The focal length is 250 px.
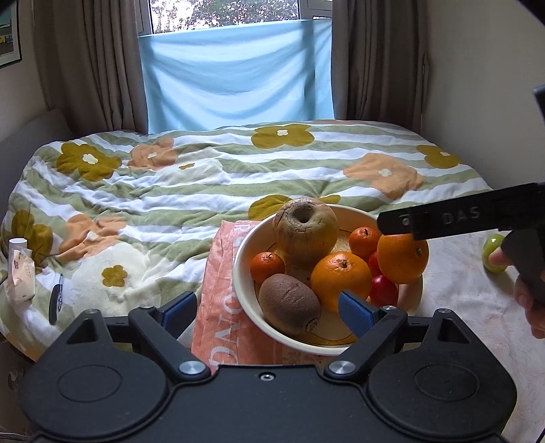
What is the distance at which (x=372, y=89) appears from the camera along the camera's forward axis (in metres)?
1.198

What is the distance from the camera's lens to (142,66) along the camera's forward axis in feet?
3.636

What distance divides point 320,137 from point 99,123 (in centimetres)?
121.7

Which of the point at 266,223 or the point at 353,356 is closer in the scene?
the point at 353,356

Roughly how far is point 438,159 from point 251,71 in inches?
43.21

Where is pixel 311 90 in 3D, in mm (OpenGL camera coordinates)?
(273, 896, -1359)

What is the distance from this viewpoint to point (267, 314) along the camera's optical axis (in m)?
0.222

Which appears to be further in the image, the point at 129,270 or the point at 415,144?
the point at 415,144

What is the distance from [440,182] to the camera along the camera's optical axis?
29.19 inches

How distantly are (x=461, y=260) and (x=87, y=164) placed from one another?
47.74 inches

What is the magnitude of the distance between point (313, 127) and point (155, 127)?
987 millimetres

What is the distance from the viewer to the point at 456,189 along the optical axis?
68.9 centimetres

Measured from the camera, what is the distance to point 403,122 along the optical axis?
129.8 cm

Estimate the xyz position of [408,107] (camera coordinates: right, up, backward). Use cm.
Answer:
(86.1, 79.1, -122.5)

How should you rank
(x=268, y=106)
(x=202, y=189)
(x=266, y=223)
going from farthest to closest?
(x=268, y=106), (x=202, y=189), (x=266, y=223)

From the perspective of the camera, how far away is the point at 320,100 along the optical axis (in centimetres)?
140.6

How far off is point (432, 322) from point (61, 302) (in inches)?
28.36

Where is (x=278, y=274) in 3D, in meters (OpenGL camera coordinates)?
(0.011, -0.037, -0.248)

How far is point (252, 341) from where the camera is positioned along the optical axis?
0.231 meters

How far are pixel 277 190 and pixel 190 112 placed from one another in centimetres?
98.2

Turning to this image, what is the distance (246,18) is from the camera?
1.024 meters

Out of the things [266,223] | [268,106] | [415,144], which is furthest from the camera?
[268,106]

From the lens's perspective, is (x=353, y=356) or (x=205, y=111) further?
(x=205, y=111)
